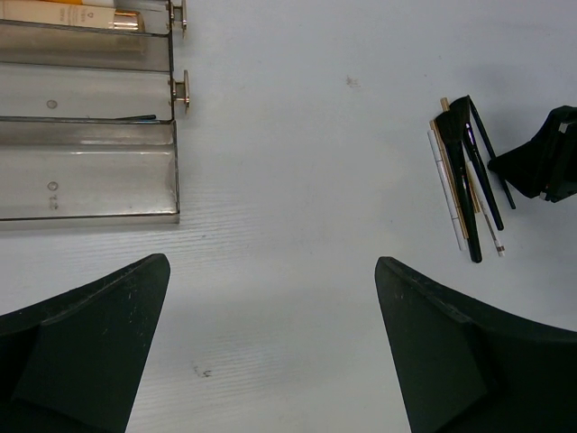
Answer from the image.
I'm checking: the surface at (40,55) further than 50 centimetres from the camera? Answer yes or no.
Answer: No
